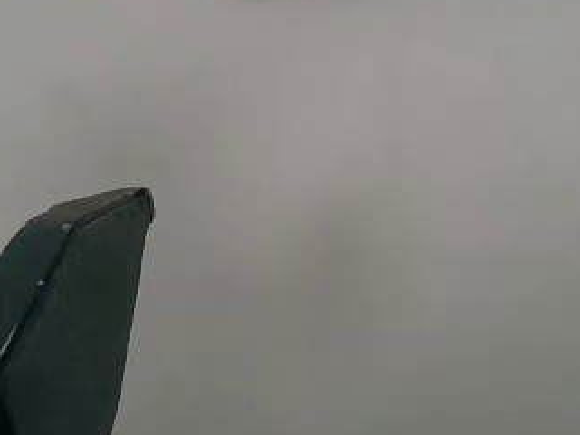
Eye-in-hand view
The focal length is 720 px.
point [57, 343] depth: 0.071 m
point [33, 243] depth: 0.075 m
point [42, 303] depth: 0.069 m
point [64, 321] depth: 0.072 m
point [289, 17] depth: 0.275 m
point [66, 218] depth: 0.081 m
